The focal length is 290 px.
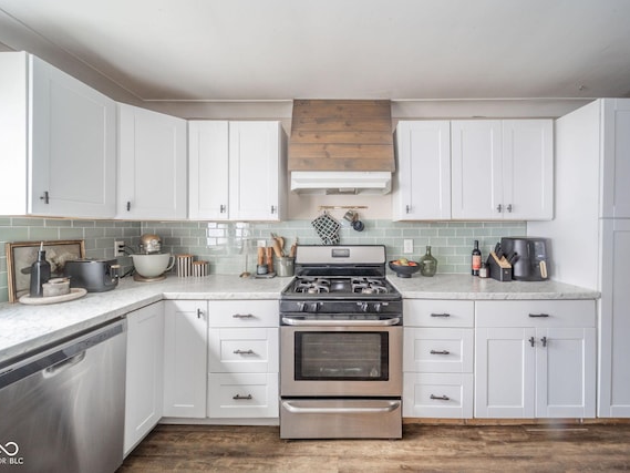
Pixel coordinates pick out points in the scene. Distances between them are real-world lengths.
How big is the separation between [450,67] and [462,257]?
1.53 metres

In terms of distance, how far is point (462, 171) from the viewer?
2.25m

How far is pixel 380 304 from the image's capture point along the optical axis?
185cm

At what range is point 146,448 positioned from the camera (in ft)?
6.01

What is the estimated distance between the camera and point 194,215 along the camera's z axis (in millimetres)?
2351

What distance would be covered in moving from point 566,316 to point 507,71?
1714 mm

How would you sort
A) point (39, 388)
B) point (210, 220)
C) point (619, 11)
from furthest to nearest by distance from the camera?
point (210, 220) > point (619, 11) > point (39, 388)

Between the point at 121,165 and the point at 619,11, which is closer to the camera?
the point at 619,11

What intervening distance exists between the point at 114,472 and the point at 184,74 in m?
2.49

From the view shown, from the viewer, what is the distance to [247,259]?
2.63 m

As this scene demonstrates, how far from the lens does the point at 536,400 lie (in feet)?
6.09

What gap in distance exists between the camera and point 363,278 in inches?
94.6

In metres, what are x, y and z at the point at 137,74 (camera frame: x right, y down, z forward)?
(-1.27, -1.17, 2.17)

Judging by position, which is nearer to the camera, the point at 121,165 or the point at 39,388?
the point at 39,388

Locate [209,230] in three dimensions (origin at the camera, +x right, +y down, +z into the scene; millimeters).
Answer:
(-944, -52, 2689)

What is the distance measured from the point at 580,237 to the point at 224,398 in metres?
2.67

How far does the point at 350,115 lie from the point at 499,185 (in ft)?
4.25

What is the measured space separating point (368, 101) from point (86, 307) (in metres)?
2.33

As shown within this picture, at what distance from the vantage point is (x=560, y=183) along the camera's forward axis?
2157 millimetres

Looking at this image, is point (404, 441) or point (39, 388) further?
point (404, 441)

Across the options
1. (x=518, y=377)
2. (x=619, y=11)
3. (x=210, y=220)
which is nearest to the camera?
(x=619, y=11)

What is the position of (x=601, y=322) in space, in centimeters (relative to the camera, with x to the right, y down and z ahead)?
(186, 56, 181)

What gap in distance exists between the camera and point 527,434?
185cm
